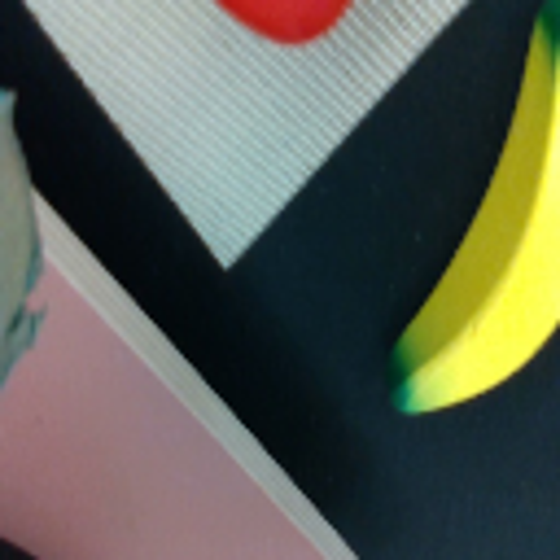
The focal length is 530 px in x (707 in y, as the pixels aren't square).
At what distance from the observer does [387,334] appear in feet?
0.560

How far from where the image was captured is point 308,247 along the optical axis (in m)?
0.159

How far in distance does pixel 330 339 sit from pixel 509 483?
83 mm

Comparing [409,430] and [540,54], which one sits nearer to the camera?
[540,54]

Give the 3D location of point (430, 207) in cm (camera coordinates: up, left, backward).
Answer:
(1.7, -4.3, -15.3)

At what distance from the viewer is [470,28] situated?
13.4cm

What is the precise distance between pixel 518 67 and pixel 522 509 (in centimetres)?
12.6

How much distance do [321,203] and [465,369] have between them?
57 millimetres

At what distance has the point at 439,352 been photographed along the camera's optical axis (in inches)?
6.20

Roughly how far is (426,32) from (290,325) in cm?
7.5

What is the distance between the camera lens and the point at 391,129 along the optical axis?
14.4 centimetres

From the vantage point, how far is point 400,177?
0.149 metres

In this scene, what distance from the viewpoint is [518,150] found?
14.2 centimetres

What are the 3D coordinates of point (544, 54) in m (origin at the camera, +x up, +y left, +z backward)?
(0.043, -0.065, -0.133)

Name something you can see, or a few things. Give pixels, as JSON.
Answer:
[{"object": "banana", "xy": [492, 264]}, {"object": "placemat", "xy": [242, 111]}]

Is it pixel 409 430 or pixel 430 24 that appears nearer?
pixel 430 24

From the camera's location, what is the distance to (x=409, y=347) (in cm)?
16.6
